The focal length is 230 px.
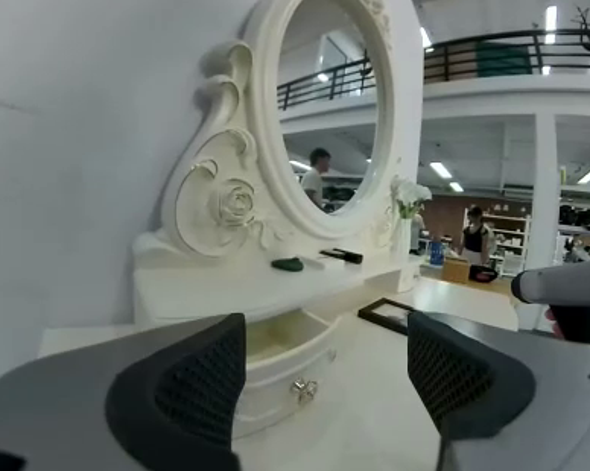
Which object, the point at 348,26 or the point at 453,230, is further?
the point at 453,230

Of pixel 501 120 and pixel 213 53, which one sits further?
pixel 501 120

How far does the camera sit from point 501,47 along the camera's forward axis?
166.8 cm

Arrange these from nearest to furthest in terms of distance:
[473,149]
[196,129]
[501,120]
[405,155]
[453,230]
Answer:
[196,129], [405,155], [501,120], [473,149], [453,230]

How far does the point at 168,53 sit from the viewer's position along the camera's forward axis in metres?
0.249

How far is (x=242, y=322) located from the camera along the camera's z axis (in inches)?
3.52

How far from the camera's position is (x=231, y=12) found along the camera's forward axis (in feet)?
0.916

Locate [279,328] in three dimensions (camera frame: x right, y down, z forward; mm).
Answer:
(-23, 124, 300)

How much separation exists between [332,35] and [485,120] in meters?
2.984

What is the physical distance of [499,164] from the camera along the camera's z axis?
11.002 ft

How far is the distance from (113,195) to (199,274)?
15.1 centimetres

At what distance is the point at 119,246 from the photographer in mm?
273

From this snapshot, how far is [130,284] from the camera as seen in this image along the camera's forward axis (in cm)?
28.9

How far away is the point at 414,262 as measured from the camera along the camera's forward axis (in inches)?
24.38

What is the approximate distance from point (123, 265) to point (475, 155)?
5089 mm

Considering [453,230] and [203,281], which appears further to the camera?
[453,230]

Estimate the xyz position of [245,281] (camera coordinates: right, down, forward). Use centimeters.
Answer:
(-6.5, 6.1, 30.3)

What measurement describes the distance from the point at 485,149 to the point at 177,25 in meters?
4.742

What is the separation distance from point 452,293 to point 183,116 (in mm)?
779

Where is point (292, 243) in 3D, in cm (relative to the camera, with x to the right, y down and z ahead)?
(-0.5, 1.6, 43.7)

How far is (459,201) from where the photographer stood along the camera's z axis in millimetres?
4489

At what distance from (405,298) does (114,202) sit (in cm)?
62.1

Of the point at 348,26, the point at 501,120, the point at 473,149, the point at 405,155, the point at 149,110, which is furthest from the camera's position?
the point at 473,149
